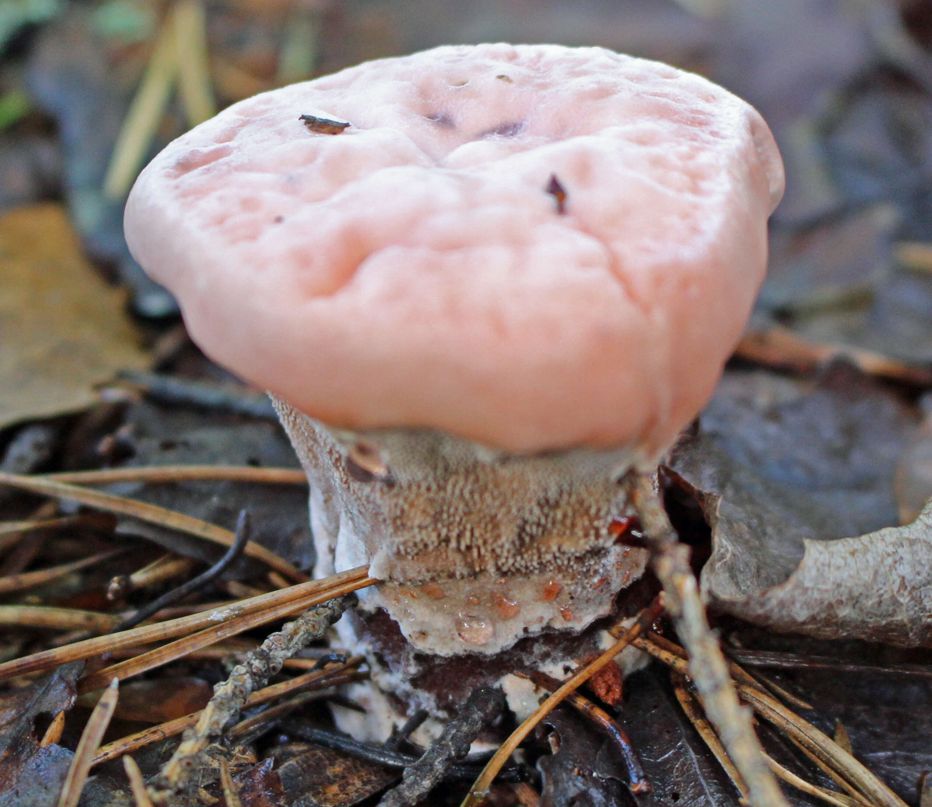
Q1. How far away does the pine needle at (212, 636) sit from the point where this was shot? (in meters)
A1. 0.096 m

